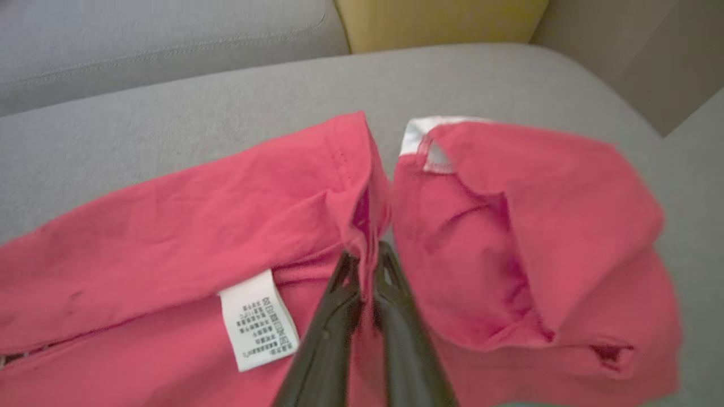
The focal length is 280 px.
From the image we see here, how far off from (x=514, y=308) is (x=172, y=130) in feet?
0.929

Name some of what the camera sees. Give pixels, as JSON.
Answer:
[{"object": "red shirt", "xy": [198, 215]}]

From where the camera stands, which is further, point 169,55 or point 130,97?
point 169,55

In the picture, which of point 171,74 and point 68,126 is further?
point 171,74

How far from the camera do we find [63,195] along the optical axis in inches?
7.87

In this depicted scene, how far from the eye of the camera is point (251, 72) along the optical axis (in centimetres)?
29.8

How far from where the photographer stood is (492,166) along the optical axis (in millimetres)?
152

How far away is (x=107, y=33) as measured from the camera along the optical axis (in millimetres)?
384

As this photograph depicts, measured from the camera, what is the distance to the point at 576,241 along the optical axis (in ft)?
0.451

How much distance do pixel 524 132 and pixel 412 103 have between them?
0.118m

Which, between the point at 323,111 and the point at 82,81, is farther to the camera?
the point at 82,81

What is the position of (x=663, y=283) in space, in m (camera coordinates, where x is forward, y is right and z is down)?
(0.141, 0.158, 0.042)

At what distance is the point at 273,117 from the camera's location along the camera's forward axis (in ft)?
0.817

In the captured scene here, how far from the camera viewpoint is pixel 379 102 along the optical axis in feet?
0.867

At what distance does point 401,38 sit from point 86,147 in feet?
1.328

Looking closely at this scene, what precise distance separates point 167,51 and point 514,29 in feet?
1.707

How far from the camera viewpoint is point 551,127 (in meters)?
0.255

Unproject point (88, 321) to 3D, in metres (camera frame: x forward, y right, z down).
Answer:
(0.120, -0.122, 0.053)
